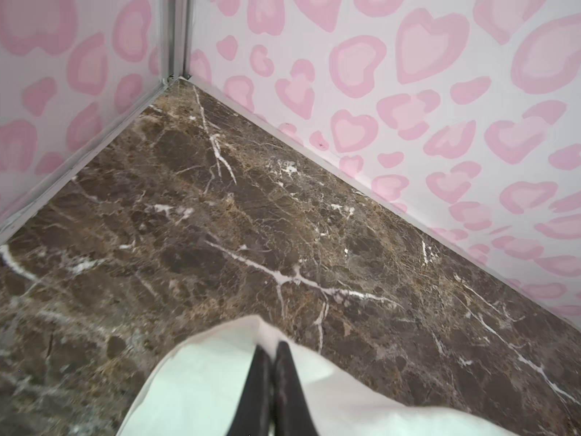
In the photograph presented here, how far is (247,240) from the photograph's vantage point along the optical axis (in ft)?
0.996

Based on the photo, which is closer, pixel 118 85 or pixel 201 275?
pixel 201 275

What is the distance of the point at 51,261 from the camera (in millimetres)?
211

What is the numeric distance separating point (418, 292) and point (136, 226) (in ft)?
1.307

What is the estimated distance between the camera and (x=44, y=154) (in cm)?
25.6

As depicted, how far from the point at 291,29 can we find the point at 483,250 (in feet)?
1.628

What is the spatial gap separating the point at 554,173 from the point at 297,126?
0.357m

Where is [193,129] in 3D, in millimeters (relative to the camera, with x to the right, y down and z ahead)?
(-139, -117, 336)

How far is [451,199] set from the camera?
1.421ft

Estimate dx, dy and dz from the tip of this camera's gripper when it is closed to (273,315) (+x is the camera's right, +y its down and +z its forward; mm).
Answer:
(-13, 55, 186)

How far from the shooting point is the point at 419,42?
0.951 feet

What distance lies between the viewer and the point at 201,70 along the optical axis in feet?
1.295

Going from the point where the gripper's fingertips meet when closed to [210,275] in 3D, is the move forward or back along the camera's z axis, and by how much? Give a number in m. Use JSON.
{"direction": "forward", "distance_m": 0.173}

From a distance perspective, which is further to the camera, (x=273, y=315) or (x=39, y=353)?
(x=273, y=315)

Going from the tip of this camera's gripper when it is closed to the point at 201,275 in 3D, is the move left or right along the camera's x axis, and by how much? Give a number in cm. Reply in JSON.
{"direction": "left", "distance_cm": 9.2}

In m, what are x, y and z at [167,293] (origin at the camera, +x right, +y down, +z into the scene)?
(-0.127, 0.073, 0.243)

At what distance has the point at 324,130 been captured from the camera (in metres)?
0.408

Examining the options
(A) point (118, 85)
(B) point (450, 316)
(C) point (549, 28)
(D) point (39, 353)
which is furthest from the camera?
(B) point (450, 316)

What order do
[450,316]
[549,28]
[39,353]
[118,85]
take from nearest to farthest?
[39,353], [549,28], [118,85], [450,316]

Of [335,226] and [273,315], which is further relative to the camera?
[335,226]

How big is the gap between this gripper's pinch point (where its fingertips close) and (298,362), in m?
0.179

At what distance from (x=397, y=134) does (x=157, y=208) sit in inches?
13.63

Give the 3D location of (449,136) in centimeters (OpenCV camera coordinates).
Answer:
(21.9, -10.7, 35.8)

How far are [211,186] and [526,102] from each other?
38.7 cm

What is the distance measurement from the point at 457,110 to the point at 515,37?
79mm

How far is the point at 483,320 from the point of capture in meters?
0.424

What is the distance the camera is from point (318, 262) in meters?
0.336
